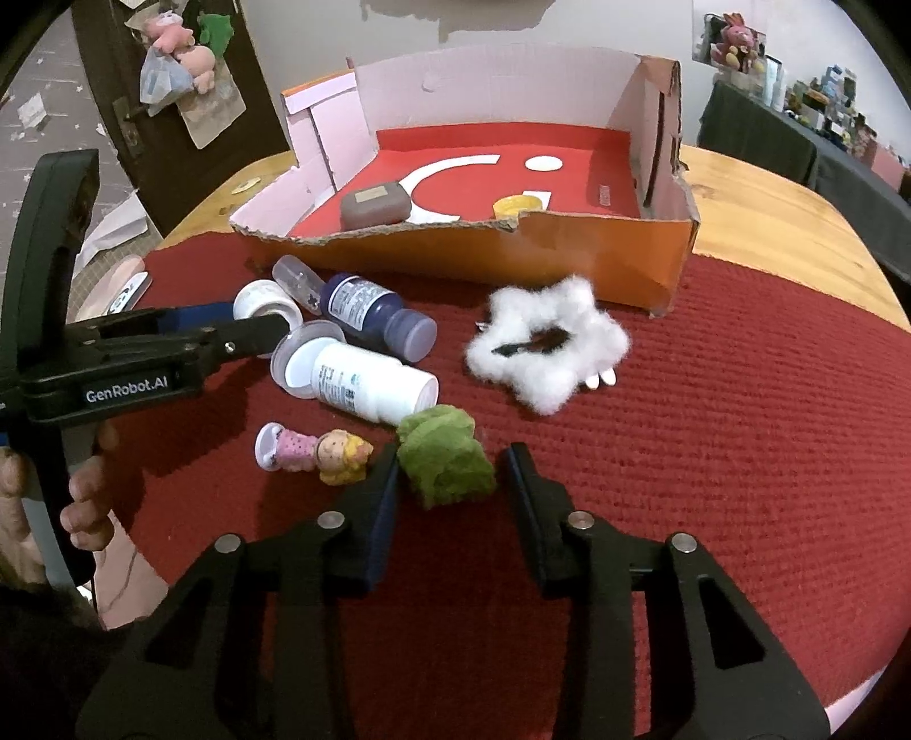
To decrease the gap between the green pom-pom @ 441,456 and the tape roll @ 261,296 by moving only the green pom-pom, do I sweep it left or right in the image?
A: left
B: right
A
If the robot finishes with the green pom-pom and moves on to the tape roll, is its sideways motion in the image to the left or right?
A: right
B: left
B
Which side of the frame should the arm head for if it wants to avoid the cardboard box @ 605,109: right or left?
A: right
B: left
B
